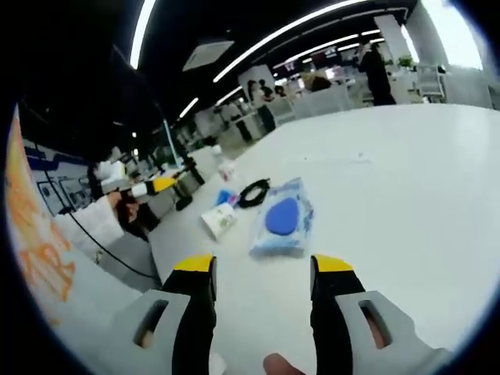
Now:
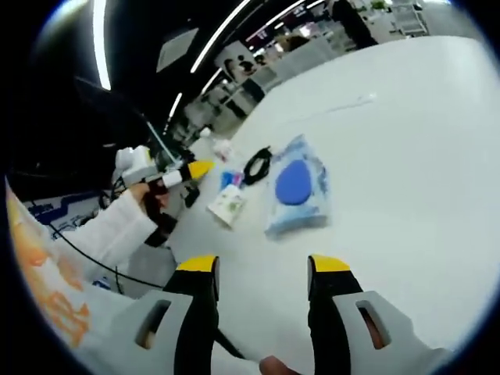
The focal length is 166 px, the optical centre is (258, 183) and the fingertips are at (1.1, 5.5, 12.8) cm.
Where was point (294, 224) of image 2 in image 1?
[275, 251]
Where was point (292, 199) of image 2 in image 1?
[278, 230]
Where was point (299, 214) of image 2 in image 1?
[281, 243]
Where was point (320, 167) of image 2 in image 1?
[309, 209]
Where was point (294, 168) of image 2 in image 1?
[286, 204]
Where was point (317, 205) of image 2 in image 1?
[299, 239]
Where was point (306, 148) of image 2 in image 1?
[301, 190]
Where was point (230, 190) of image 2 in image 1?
[225, 207]
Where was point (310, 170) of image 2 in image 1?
[300, 209]
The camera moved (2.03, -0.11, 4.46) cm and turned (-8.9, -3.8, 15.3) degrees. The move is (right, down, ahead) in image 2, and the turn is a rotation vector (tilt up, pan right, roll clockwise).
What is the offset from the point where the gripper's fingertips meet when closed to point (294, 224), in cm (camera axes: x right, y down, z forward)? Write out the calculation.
Match in image 1: (275, 251)
Lens distortion: small
With the camera's turn undone = (275, 251) rotated by (8.9, 3.8, -15.3) degrees = (299, 215)
Shift in y = 215 − 224 = -9 px, too small to triangulate
Depth by eye ≈ 25.6 cm
Right of the camera ≈ 5.8 cm
Down from the camera ≈ 6.7 cm
From the fingertips = (right, down, depth) − fingertips = (5.8, 6.7, 25.6) − (1.1, 5.5, 12.8) = (4.7, 1.2, 12.8) cm
Would the fingertips close on that exact spot? no
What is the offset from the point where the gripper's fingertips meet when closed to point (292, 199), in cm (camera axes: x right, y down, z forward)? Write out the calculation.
Match in image 1: (278, 230)
Lens distortion: small
With the camera's turn undone = (278, 230) rotated by (8.9, 3.8, -15.3) degrees = (297, 196)
Shift in x = 297 − 292 = 5 px, too small to triangulate
Depth by eye ≈ 28.4 cm
Right of the camera ≈ 6.0 cm
Down from the camera ≈ 2.8 cm
From the fingertips = (right, down, depth) − fingertips = (6.0, 2.8, 28.4) − (1.1, 5.5, 12.8) = (4.9, -2.7, 15.6) cm
Would the fingertips close on that exact spot? no
